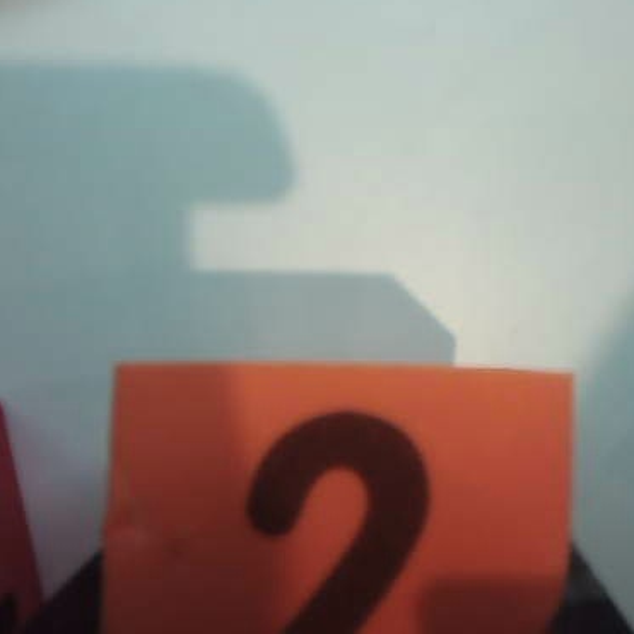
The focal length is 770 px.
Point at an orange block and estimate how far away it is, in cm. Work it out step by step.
Location: (299, 498)
Opposite edges: (111, 498), (568, 498)
Size in pixels = 568 - 111 = 457 px
Physical size ~ 4.9 cm
Depth = focal length * physical size / size in pixels = 770 * 4.9 / 457 = 8.3 cm
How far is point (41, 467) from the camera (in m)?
0.146
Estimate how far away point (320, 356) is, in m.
0.155
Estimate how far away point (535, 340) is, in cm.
16.2
